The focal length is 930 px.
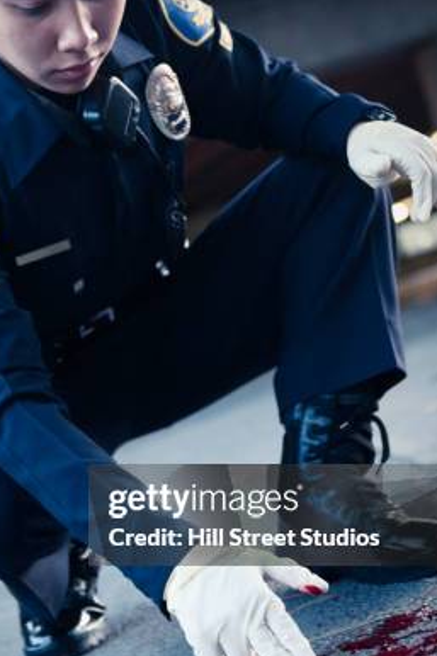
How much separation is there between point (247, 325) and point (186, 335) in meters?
0.11

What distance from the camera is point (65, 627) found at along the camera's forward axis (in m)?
1.56

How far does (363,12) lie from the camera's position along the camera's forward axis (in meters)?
6.46

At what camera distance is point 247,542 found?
115cm

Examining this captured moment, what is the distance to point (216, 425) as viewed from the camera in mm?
3968

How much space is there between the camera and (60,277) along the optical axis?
4.81 ft

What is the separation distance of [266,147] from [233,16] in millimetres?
4849

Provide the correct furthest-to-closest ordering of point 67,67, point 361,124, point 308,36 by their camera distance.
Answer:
point 308,36 → point 361,124 → point 67,67

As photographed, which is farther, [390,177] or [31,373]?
[390,177]

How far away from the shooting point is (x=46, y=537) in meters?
1.50

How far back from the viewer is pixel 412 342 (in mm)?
4563

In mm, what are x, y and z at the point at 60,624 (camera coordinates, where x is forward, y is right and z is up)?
(1554, -266, -500)

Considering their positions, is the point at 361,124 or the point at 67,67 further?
the point at 361,124

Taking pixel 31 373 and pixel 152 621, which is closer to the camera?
pixel 31 373

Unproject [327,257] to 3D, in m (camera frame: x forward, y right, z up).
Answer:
(1.52, 0.18, 0.11)

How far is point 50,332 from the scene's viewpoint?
1.54m

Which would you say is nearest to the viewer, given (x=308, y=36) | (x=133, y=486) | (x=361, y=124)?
(x=133, y=486)

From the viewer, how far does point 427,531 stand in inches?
52.7

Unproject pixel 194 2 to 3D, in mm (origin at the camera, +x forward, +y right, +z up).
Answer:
(1598, -41, 554)

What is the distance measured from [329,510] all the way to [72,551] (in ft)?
1.59

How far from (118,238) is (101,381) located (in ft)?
0.89

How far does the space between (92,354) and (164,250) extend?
0.73 ft

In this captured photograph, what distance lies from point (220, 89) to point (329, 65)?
5181mm
